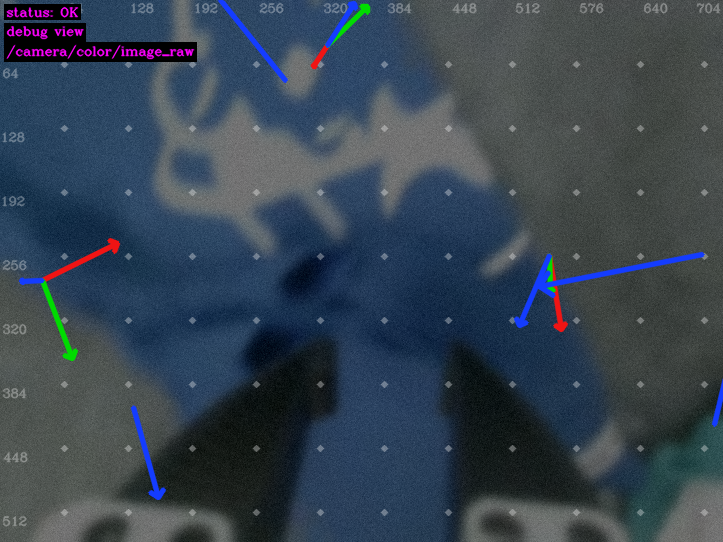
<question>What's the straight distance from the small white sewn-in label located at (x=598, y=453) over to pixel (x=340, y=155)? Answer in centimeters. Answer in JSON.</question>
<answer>{"value_cm": 12.5}</answer>
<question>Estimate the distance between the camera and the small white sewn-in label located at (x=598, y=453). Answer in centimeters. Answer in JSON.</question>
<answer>{"value_cm": 16.2}</answer>
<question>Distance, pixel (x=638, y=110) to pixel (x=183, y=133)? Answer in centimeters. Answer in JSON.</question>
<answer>{"value_cm": 14.6}</answer>
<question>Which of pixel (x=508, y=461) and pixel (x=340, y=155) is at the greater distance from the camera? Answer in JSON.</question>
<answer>{"value": "pixel (x=340, y=155)"}</answer>
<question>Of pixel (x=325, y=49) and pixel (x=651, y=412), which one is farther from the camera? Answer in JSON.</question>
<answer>{"value": "pixel (x=651, y=412)"}</answer>
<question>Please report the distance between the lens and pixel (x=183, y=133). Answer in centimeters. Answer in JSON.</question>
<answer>{"value_cm": 15.7}</answer>
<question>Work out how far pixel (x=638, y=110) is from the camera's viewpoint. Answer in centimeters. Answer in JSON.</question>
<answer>{"value_cm": 16.8}</answer>
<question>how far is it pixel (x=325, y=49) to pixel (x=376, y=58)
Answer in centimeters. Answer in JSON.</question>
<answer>{"value_cm": 1.6}</answer>
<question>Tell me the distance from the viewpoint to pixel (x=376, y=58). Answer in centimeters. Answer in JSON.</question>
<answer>{"value_cm": 15.6}</answer>
